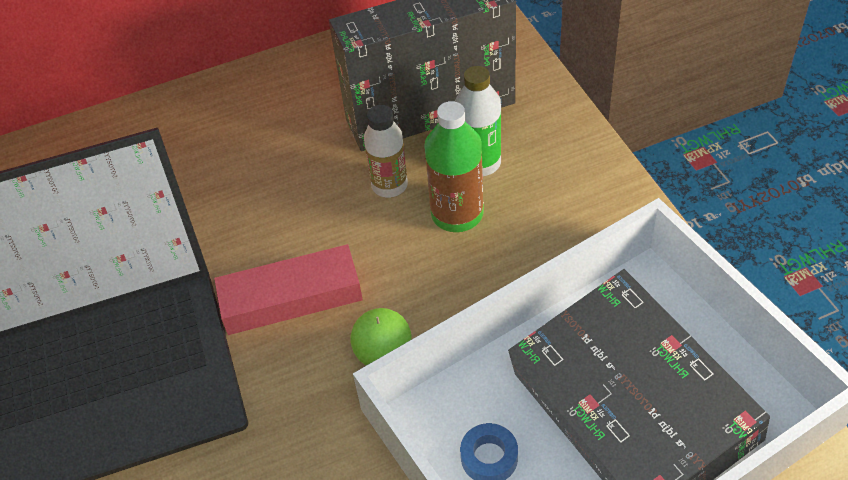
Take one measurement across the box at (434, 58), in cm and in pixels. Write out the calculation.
Actual span: about 22.8 cm
Endpoints: (340, 86), (515, 36)
Span in pixels = sqrt((515 - 340)^2 + (86 - 36)^2) = 182 px
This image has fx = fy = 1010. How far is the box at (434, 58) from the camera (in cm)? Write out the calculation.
Distance = focal length * actual span / span in pixels = 1010 * 22.8 / 182 = 126.5 cm
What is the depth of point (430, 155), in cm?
113.7
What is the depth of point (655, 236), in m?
1.16
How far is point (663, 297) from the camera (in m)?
1.14
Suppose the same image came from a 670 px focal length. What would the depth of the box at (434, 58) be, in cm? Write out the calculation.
Distance = focal length * actual span / span in pixels = 670 * 22.8 / 182 = 83.9 cm
